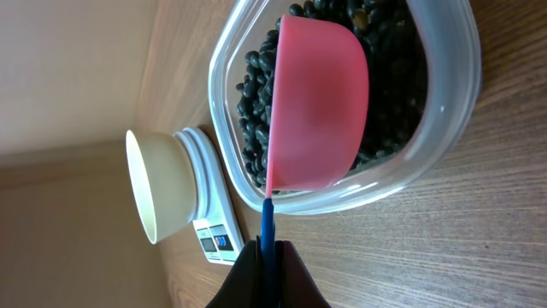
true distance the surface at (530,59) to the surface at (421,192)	3.2 inches
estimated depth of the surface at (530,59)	4.5 inches
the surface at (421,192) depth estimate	6.4 inches
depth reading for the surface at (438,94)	3.0 inches
